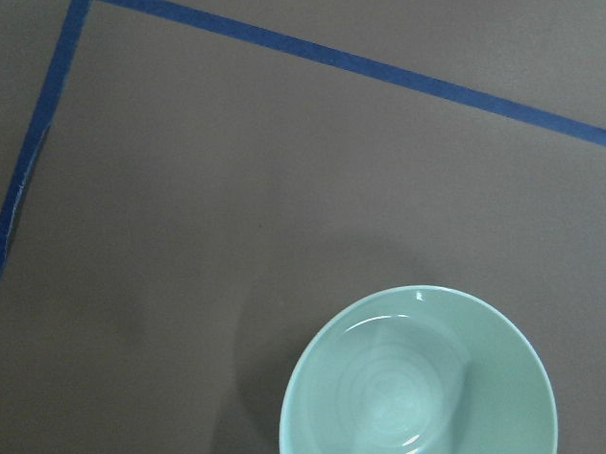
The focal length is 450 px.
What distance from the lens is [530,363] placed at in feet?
0.643

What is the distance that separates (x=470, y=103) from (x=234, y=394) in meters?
0.199

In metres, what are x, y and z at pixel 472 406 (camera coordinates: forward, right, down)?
(0.217, 0.082, 0.087)

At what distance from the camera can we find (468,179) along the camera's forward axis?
0.243m

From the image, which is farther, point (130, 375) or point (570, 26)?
point (570, 26)

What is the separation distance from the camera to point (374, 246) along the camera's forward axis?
0.766 ft

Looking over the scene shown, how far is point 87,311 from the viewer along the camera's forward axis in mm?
216

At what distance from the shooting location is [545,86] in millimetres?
253

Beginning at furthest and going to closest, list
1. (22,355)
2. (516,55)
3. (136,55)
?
(516,55), (136,55), (22,355)

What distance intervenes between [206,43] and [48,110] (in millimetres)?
86

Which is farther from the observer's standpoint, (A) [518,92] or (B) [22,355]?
(A) [518,92]

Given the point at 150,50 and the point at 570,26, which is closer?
the point at 150,50

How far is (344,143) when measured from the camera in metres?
0.238

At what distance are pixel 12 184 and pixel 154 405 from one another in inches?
5.04

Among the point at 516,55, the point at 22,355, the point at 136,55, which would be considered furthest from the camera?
the point at 516,55

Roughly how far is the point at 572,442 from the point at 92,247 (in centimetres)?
26.8

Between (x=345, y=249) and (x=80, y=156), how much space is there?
14.1cm

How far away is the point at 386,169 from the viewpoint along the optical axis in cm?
23.9

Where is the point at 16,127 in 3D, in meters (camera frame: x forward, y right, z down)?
(0.222, -0.142, -0.050)

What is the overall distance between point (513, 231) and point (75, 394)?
237 millimetres

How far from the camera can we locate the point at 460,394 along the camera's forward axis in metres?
0.220

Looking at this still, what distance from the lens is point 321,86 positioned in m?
0.240

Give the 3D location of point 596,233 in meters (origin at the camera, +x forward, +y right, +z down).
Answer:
(0.247, 0.163, 0.004)
